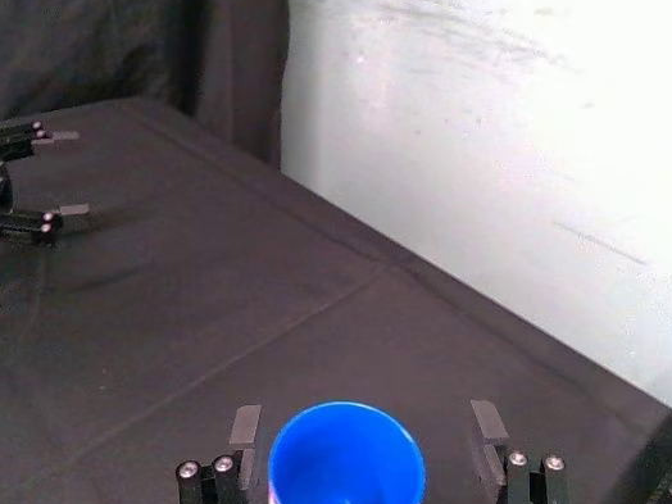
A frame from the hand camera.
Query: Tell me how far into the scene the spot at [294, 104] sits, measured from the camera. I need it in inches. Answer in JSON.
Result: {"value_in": 39.5}
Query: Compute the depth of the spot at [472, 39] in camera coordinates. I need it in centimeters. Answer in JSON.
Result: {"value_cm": 66.3}
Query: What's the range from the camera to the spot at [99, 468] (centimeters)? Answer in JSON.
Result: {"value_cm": 30.6}
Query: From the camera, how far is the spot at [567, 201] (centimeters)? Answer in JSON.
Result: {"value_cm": 63.8}
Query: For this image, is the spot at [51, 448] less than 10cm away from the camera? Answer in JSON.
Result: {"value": false}
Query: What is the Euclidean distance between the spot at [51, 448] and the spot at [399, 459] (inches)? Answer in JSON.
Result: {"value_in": 9.0}
